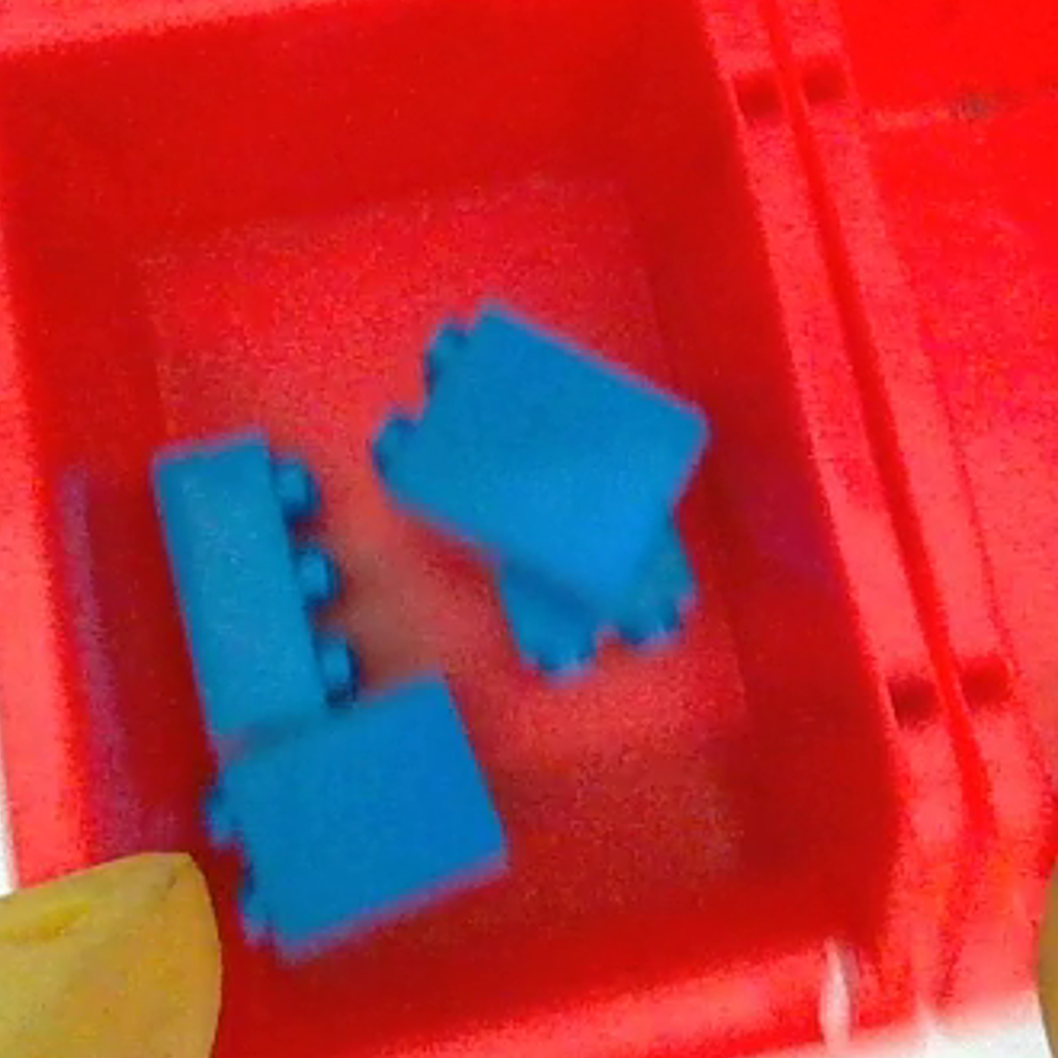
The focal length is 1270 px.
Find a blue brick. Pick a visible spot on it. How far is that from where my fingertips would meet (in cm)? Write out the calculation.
Where the fingertips would meet: at (625, 919), depth ≈ 9.4 cm
Blue brick: at (235, 501), depth ≈ 20.6 cm
Forward = object depth - fingertip depth = 20.6 - 9.4 = 11.2 cm
Right of the fingertips ≈ -6.2 cm
Down from the fingertips ≈ -2.6 cm
Straight-line distance = sqrt(forward^2 + right^2 + down^2) = sqrt(11.2^2 + (-6.2)^2 + (-2.6)^2) = 13.1 cm
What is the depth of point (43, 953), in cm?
7.5
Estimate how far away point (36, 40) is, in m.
0.173
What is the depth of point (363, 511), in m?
0.240
